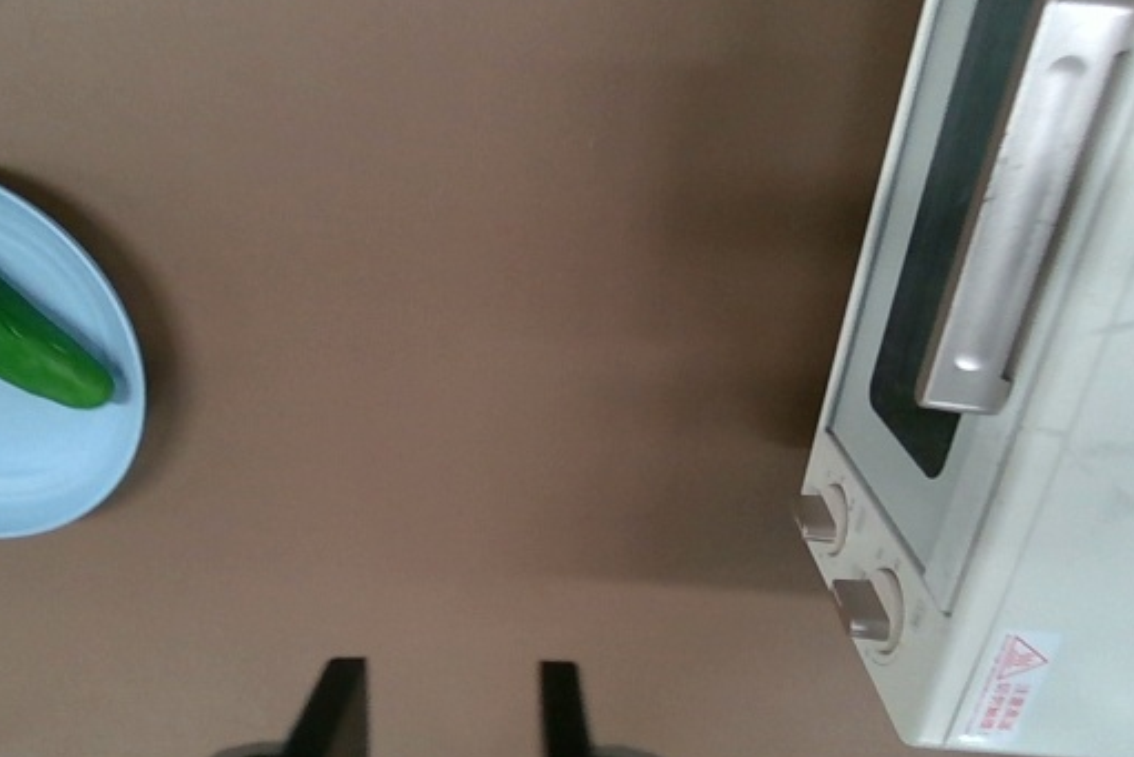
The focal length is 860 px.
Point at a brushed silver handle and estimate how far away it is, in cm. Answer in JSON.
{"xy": [1081, 29], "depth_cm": 24.5}
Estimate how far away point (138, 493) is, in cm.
53.1
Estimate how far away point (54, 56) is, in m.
0.423
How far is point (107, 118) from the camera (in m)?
0.436
